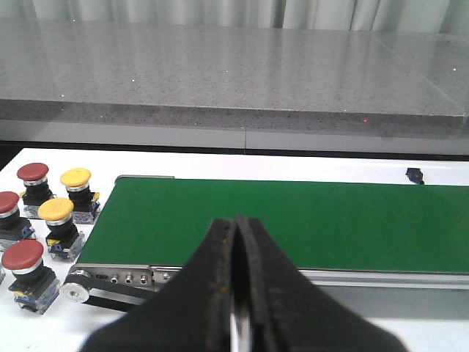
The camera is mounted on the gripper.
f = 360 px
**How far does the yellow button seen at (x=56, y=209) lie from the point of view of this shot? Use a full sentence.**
The camera sees the yellow button seen at (x=56, y=209) at a depth of 42.0 cm.

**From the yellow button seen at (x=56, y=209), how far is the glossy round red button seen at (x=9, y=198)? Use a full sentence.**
The segment joining the yellow button seen at (x=56, y=209) and the glossy round red button seen at (x=9, y=198) has a length of 6.6 cm.

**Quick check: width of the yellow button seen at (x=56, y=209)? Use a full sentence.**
The true width of the yellow button seen at (x=56, y=209) is 3.8 cm.

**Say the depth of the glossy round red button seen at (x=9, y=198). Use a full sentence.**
From the viewpoint of this photo, the glossy round red button seen at (x=9, y=198) is 43.5 cm away.

